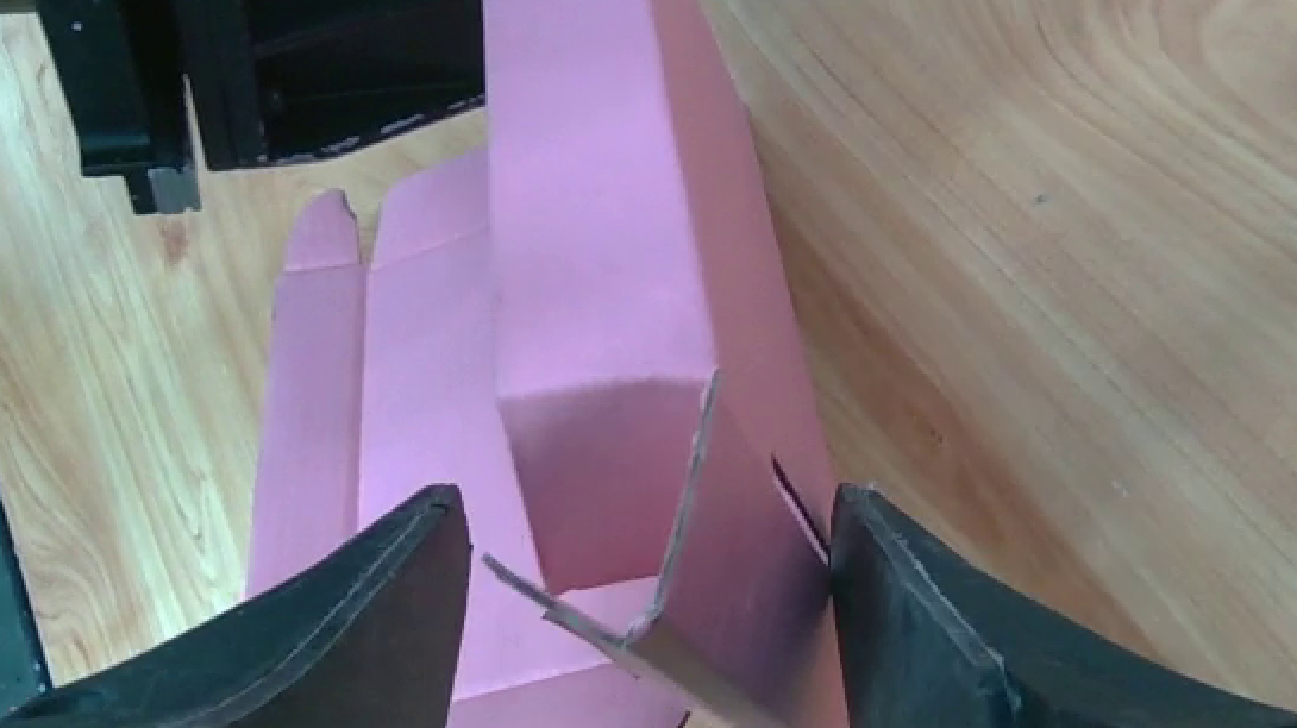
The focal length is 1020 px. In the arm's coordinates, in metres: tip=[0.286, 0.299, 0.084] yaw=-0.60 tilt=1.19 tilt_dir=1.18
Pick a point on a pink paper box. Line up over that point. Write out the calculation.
Pink paper box: pixel (553, 355)
Spot straight below the gripper: (785, 561)
Offset right in the image: about 0.011 m, ignoring height (the point only appears left of the landing spot because of the viewpoint)
Offset up in the image: about 0.016 m
Image right, in the arm's axes = (cos(yaw), sin(yaw)) = (cos(-0.60), sin(-0.60)) = (0.825, -0.565)
Image up, in the arm's axes = (-sin(yaw), cos(yaw)) = (0.565, 0.825)
Move = offset right * image right + offset up * image up = 0.011 * (0.825, -0.565) + 0.016 * (0.565, 0.825) = (0.018, 0.007) m
New position = tip + move = (0.286, 0.299) + (0.018, 0.007) = (0.304, 0.306) m
Distance to move = sqrt(0.018^2 + 0.007^2) = 0.019 m
Lined up already (within 0.02 m)? 0.019 < 0.02, so yes
